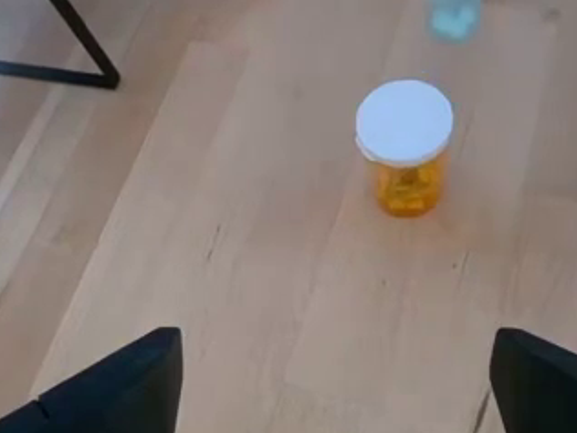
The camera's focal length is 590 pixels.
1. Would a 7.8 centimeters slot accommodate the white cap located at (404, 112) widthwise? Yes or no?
yes
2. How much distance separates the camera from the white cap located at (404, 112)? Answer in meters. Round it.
0.28
